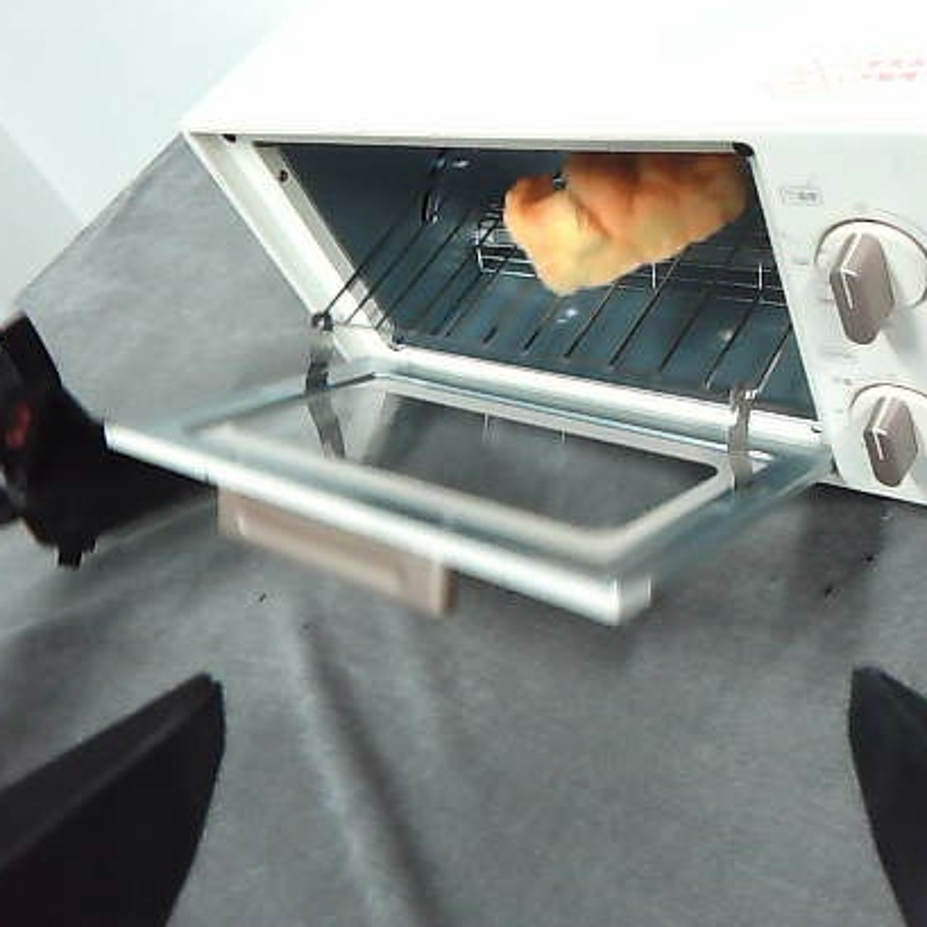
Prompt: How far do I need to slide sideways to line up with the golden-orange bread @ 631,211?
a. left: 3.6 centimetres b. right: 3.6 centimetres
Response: b.

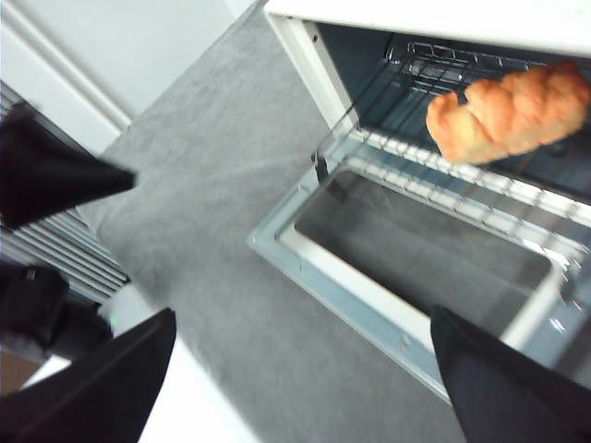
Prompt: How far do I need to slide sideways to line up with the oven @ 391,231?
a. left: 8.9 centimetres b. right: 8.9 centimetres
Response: b.

